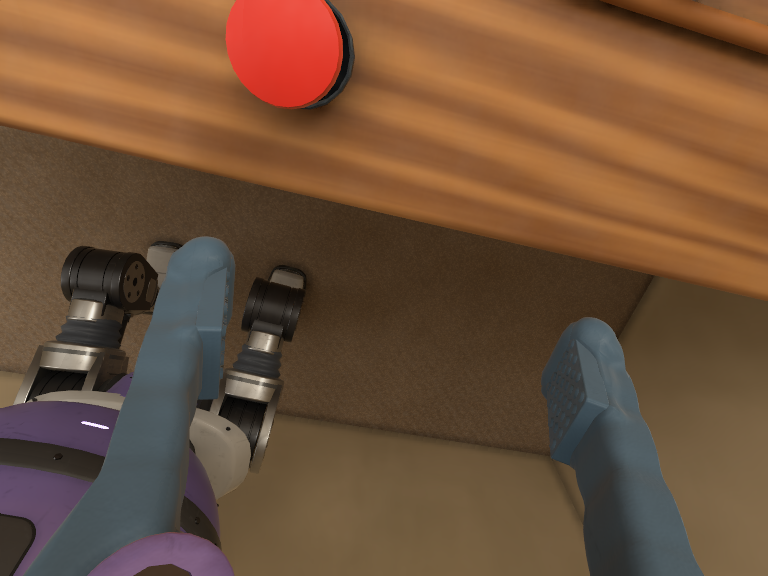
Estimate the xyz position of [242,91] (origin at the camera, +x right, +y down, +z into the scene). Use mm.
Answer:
(-120, -166, 360)

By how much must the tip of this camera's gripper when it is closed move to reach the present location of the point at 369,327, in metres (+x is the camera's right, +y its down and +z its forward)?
(-0.051, 0.116, 1.216)

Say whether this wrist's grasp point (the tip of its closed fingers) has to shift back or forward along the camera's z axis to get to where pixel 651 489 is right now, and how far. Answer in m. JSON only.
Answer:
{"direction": "back", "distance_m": 0.053}

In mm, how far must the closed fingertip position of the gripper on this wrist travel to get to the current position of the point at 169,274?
66

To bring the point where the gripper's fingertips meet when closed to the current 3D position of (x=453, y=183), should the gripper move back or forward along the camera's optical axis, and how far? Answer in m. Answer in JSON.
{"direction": "forward", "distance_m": 0.267}

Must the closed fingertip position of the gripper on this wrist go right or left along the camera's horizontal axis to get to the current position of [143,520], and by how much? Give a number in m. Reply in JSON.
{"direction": "left", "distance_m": 0.037}

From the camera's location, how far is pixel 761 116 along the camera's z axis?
385 millimetres

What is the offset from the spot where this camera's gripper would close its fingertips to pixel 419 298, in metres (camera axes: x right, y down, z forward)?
(0.105, 0.023, 1.176)

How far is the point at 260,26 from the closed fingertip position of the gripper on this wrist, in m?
0.21

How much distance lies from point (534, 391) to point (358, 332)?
0.66 m

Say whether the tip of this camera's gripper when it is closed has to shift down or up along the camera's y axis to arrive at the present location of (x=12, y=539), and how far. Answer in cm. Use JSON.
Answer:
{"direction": "down", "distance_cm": 22.0}

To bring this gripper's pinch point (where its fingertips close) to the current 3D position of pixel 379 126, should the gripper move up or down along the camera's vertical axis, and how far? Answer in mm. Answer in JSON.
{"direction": "up", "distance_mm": 152}

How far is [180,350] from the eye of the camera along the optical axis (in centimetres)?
8.6

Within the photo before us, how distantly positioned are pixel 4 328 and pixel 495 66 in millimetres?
1602

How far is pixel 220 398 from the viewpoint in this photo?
0.83 meters

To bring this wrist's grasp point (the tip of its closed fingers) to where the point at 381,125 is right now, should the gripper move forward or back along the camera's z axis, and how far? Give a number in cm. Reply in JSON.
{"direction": "forward", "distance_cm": 24.1}

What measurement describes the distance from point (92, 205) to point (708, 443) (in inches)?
66.17

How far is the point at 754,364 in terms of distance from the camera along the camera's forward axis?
3.155ft

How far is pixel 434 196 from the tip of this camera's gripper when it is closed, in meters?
0.29

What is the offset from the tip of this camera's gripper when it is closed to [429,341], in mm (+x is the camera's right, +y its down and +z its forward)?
(143, 165, 1249)
